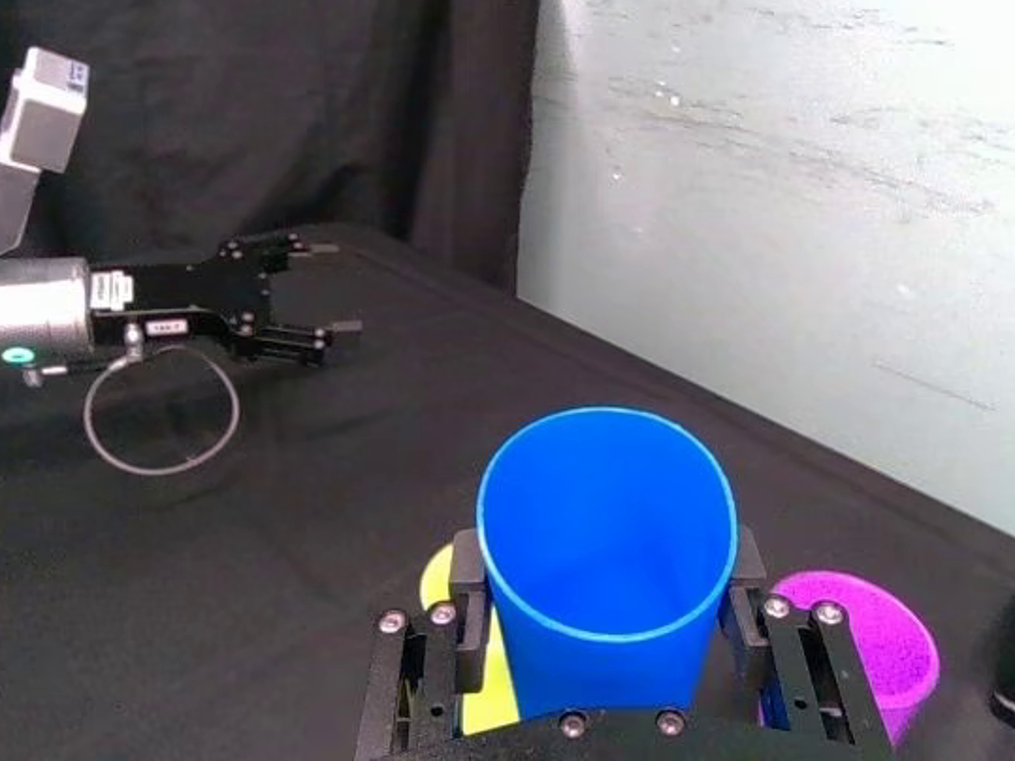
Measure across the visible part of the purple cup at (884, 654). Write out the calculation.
True size ≈ 6.3 cm
Endpoints: (820, 571), (922, 702)
Apparent size = √((922 − 820)² + (702 − 571)²) = 166 px
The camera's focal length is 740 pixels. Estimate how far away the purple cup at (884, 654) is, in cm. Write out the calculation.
Depth = focal length × true size / apparent size = 740 × 6.3 / 166 = 28.1 cm
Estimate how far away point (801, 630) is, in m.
0.153
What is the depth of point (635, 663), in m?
0.148
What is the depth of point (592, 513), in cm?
19.4
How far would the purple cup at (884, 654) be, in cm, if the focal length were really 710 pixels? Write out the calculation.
Depth = focal length × true size / apparent size = 710 × 6.3 / 166 = 26.9 cm
